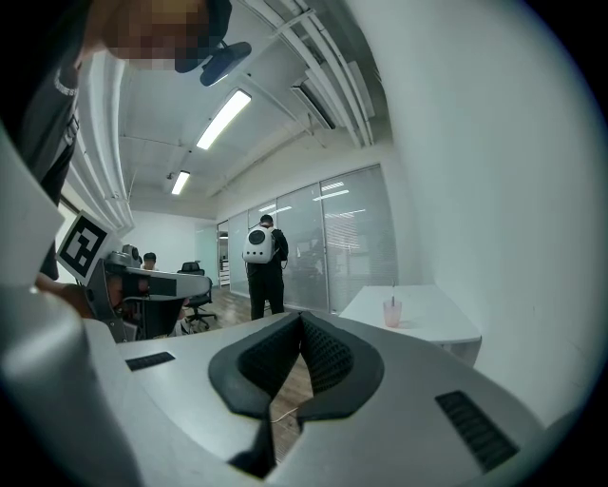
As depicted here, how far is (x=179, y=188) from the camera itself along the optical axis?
108.83 inches

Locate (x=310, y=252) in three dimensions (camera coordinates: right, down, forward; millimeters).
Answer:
(166, 189, 2565)

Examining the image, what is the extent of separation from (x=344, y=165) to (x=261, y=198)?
207.6 centimetres

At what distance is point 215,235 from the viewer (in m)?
4.848

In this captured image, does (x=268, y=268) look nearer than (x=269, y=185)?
Yes

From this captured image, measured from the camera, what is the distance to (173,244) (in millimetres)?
3693

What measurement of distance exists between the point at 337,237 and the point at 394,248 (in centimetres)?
87.6

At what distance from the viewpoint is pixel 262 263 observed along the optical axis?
5.279ft

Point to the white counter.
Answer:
(432, 323)

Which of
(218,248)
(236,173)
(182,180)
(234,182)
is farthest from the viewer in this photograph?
(218,248)

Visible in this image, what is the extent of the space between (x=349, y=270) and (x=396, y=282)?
719 millimetres

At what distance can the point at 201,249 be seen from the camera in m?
4.404

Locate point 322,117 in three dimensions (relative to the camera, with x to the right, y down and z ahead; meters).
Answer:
(0.291, -1.678, 1.566)

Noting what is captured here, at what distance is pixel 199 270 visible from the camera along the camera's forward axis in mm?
2418

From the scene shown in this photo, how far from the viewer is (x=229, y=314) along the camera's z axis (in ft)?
8.026

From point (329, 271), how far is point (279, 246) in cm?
104.2

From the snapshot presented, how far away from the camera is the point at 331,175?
2.340m

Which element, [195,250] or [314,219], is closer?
[314,219]
